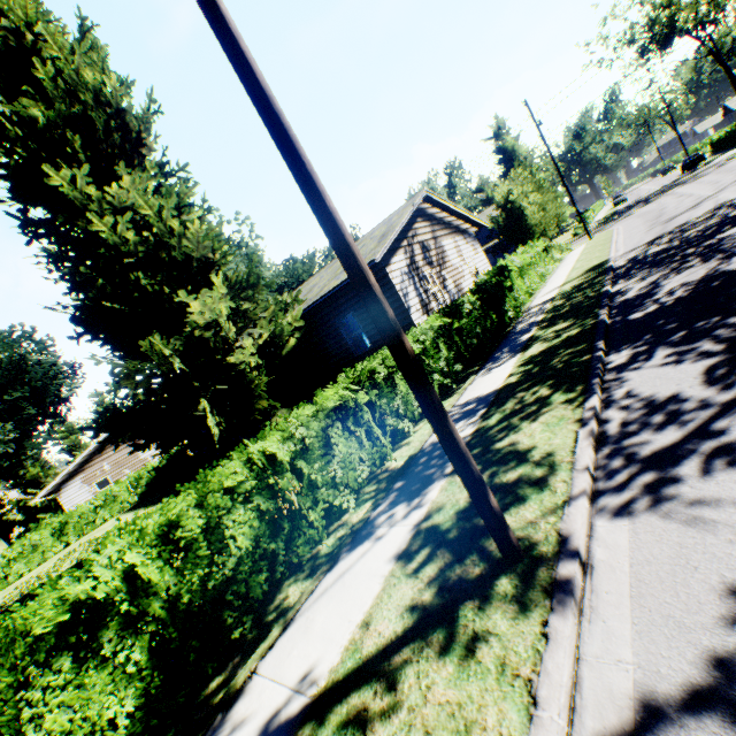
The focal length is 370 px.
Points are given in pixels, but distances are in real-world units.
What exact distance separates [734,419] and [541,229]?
23.4 meters

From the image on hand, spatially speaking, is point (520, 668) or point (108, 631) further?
point (108, 631)

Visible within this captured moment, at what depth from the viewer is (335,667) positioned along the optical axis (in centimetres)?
354

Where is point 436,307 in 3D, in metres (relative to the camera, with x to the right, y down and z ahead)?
(2.66, -2.35, 14.31)

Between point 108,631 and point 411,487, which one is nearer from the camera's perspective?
point 108,631

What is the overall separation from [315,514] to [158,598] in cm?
229

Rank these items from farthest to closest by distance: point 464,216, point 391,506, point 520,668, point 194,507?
point 464,216 → point 391,506 → point 194,507 → point 520,668

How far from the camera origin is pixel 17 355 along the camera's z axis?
29953 millimetres

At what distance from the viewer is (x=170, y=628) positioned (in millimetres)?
4133

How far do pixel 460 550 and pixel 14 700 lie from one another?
4.37m

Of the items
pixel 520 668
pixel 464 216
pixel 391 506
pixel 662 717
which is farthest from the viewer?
pixel 464 216

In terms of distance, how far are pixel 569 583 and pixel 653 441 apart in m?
2.29

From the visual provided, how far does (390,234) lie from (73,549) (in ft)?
80.3

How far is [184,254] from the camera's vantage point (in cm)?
1273

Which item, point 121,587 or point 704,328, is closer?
point 121,587

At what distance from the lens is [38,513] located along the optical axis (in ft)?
144

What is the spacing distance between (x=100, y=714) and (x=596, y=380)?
7.74m

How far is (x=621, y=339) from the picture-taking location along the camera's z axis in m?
7.65

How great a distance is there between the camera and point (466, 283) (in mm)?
17250

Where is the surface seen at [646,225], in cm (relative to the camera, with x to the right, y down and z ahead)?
(1603, -816, 2116)

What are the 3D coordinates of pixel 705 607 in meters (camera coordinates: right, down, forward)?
(2.32, 1.65, 2.53)

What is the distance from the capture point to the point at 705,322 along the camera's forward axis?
6.39 m

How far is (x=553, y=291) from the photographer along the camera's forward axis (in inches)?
650
